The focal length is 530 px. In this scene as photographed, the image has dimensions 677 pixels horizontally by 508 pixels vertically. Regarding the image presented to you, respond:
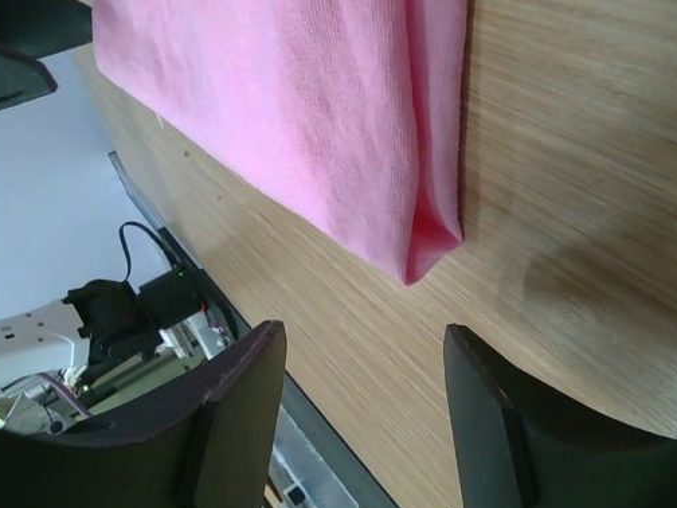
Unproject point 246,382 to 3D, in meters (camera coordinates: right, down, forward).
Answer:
(-0.018, 0.025, 0.102)

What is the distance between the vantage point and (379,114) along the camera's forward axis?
13.0 cm

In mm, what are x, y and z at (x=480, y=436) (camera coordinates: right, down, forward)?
(27, 34, 97)

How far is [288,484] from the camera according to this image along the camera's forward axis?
878 millimetres

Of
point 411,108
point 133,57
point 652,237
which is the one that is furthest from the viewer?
point 133,57

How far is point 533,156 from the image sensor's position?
114 millimetres

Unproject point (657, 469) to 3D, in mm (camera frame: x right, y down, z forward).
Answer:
(27, 18, 42)

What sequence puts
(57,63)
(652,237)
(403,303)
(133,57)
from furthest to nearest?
(57,63), (133,57), (403,303), (652,237)

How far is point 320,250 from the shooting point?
0.26 m

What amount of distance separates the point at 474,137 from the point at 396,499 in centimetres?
33.4

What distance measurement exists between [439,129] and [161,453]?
97mm

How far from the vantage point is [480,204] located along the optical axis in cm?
13.8

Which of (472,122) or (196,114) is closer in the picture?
(472,122)

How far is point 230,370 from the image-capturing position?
101 mm

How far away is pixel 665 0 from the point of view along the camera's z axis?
0.08 metres

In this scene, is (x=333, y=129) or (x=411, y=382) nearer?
(x=333, y=129)

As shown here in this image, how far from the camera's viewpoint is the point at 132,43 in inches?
10.14

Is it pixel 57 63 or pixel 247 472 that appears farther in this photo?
pixel 57 63

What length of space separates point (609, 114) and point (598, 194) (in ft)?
0.06

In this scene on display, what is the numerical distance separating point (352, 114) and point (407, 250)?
0.132 feet

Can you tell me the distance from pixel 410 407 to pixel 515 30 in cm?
20.2

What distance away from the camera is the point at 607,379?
0.13 metres
